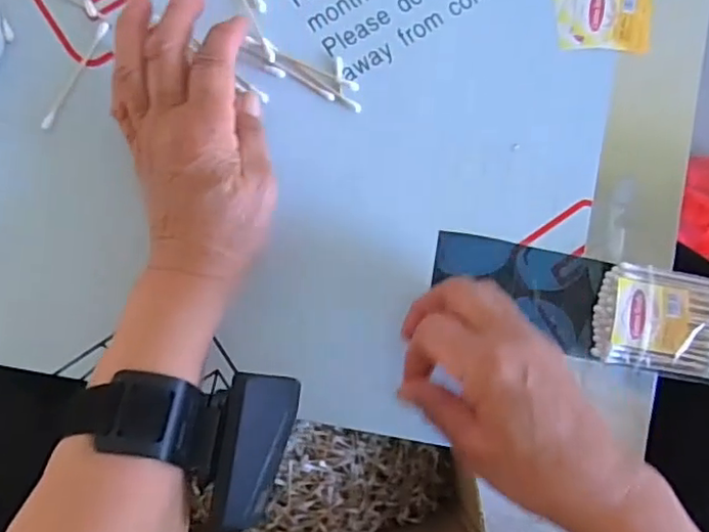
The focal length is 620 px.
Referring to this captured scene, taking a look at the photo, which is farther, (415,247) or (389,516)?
(389,516)

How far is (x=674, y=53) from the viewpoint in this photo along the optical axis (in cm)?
38.1

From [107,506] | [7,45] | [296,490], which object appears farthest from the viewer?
[296,490]

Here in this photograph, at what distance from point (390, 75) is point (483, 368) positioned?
18.9 cm

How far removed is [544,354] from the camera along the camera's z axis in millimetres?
299

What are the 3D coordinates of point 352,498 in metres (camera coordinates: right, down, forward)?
(-0.001, 0.263, 0.720)

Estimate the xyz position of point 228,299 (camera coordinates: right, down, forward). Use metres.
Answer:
(-0.064, 0.016, 0.321)

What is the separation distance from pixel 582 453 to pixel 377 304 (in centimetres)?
14.7

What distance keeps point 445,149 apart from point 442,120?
1.8 centimetres

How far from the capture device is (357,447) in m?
0.72

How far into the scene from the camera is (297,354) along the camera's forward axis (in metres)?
0.38

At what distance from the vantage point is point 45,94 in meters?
0.36

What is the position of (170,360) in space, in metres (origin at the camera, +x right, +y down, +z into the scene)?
(-0.085, 0.043, 0.292)

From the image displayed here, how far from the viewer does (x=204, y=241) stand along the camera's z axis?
0.31m

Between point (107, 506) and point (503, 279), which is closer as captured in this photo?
point (107, 506)

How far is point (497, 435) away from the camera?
0.935ft

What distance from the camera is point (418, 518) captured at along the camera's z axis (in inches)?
30.00

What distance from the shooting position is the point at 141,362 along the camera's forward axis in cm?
28.8

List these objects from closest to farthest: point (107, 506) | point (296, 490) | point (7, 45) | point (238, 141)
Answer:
point (107, 506)
point (238, 141)
point (7, 45)
point (296, 490)

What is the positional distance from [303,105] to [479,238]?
0.13m

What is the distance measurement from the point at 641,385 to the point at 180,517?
26.8 cm

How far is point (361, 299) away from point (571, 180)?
0.15 meters

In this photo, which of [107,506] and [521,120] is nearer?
[107,506]
